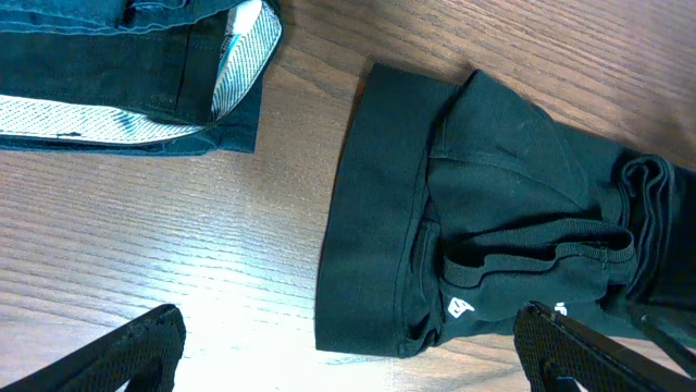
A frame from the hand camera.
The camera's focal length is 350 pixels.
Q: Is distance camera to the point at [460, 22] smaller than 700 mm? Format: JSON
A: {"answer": true}
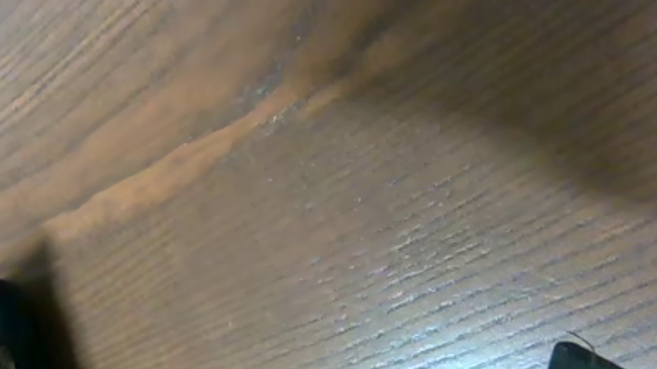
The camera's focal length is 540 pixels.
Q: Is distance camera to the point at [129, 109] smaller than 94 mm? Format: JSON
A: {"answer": false}
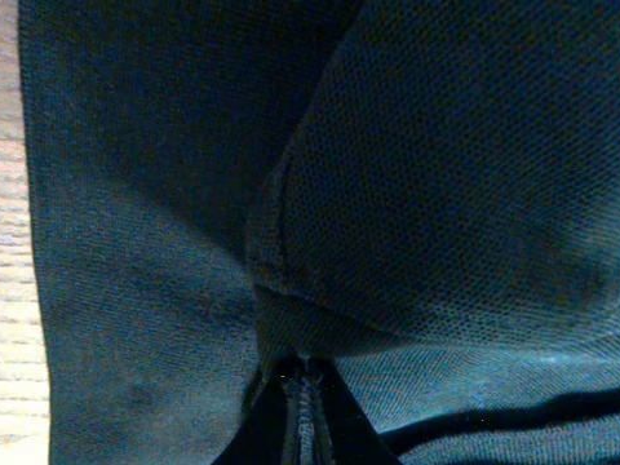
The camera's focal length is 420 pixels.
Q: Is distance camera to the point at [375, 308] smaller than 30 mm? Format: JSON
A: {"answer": false}
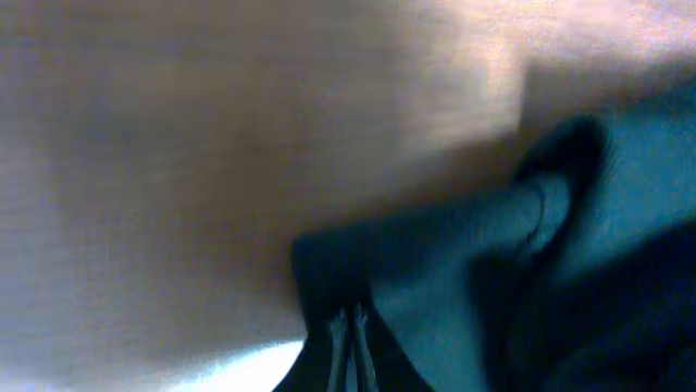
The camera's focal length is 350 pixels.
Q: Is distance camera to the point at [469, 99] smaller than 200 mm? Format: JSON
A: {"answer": true}
